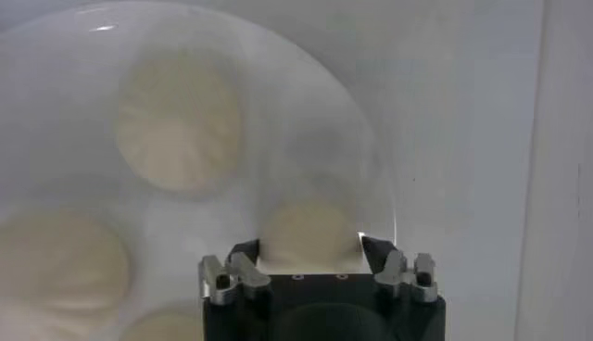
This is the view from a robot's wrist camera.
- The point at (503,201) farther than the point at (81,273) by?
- 113 millimetres
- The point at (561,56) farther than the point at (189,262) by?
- 90 millimetres
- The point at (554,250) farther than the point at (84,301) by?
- 110 millimetres
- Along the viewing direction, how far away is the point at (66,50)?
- 185 millimetres
